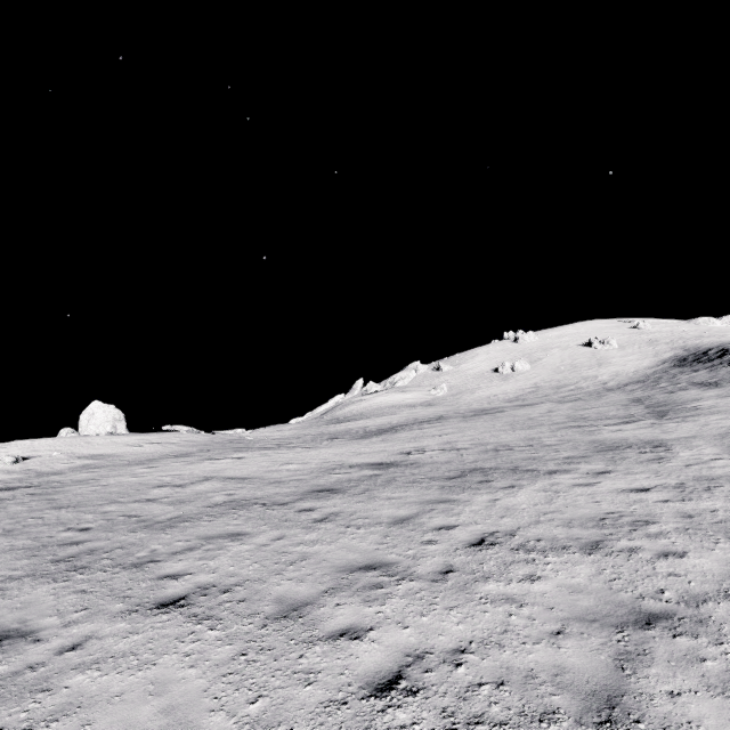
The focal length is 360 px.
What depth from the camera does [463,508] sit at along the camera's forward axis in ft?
32.3

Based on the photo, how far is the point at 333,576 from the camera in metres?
6.76

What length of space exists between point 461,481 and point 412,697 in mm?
8854

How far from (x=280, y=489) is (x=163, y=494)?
179 inches

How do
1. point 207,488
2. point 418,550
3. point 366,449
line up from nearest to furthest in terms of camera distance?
point 418,550, point 207,488, point 366,449

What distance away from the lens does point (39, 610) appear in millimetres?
6270

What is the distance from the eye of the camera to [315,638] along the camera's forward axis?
16.6ft

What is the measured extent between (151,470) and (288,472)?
28.5ft

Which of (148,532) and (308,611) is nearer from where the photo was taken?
(308,611)

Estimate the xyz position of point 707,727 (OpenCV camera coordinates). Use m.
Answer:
(3.15, 3.32, 3.35)

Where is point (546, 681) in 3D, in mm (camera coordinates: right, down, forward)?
(2007, 3492, 4027)

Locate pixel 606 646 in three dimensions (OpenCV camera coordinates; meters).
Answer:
(2.97, 3.46, 4.50)

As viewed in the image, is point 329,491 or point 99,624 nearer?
point 99,624

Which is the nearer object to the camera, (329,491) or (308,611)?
(308,611)

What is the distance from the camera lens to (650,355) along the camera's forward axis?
7612 cm

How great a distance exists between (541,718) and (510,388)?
74.1m

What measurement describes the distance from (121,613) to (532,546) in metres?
7.50

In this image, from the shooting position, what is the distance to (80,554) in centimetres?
855

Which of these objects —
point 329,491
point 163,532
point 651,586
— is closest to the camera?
point 651,586

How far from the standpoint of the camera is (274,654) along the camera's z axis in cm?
480

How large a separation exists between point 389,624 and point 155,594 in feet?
14.2

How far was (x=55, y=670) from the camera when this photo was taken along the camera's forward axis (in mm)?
4793

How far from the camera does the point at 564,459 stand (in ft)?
46.9
